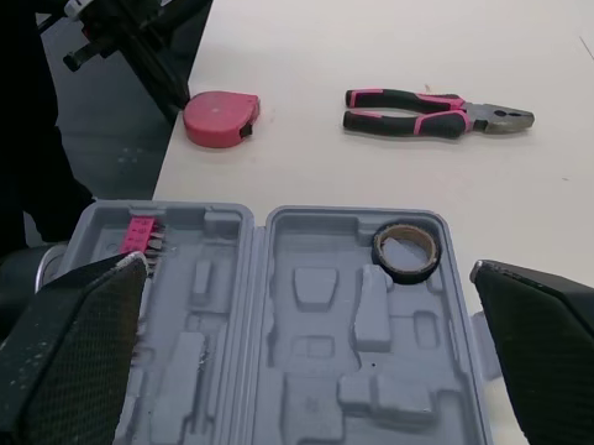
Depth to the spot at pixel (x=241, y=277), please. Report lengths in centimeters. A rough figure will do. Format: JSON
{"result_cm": 29}
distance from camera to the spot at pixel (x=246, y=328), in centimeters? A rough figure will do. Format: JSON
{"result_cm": 27}
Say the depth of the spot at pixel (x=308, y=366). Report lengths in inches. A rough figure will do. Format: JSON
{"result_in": 10}
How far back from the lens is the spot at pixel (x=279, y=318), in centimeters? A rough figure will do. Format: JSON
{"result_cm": 28}
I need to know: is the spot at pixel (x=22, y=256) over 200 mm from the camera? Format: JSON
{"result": true}
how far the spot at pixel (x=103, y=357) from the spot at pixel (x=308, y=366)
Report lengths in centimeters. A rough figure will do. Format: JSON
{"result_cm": 20}
